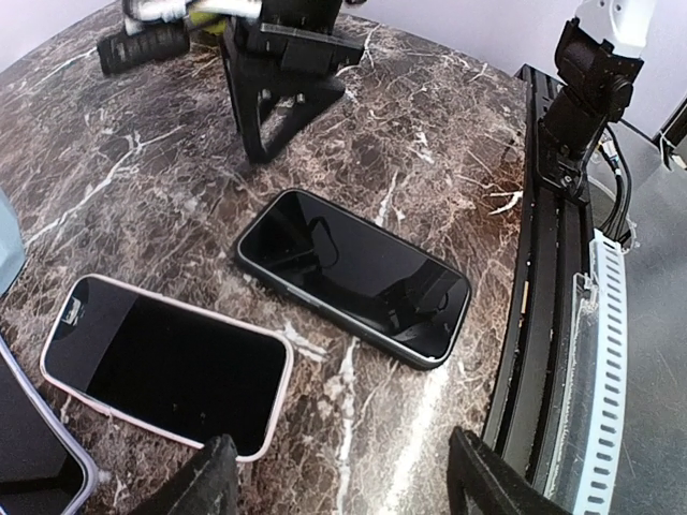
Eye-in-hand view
Of the spot at column 198, row 241 and the spot at column 462, row 151, which sits deeper in the scene?
spot at column 462, row 151
How far off is the spot at column 298, row 479 from whoever took this picture (centimetres)? Leave out the unit.
17.4
Is the camera closer to the spot at column 490, row 23 than to the spot at column 206, row 93? Answer yes or no.
no
Find the depth of the spot at column 593, row 121. (Unit: centimetres) Leave out the unit.
30.0
Depth of the spot at column 122, row 37 from the viewer (centimetres)? Leave out the unit.
14.8
How far apart, point to point, are the spot at column 206, row 93 and the spot at column 122, row 37 (centimetres)? Leave out the unit.
18.8
